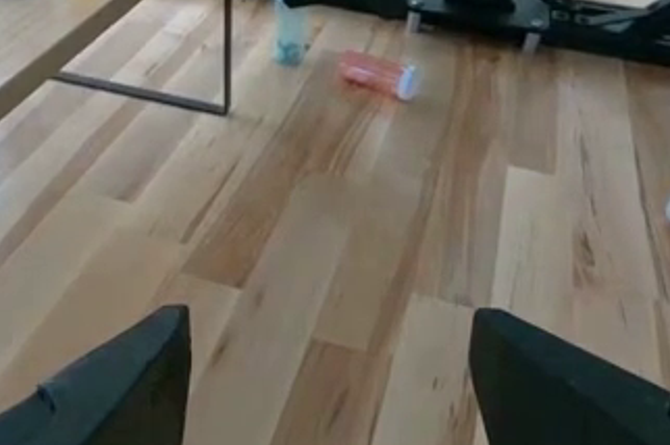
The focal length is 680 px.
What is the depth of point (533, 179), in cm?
45.6
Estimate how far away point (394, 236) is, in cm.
40.9
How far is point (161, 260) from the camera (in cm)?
38.4
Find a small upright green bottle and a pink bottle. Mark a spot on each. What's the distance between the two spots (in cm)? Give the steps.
Small upright green bottle: pixel (290, 32), depth: about 54.8 cm
Pink bottle: pixel (381, 73), depth: about 53.4 cm
Difference in the image plane: about 8.1 cm
Depth difference = 54.8 - 53.4 = 1.4 cm
Distance = sqrt(difference in the image plane^2 + depth difference^2) = sqrt(8.1^2 + 1.4^2) = 8.2 cm
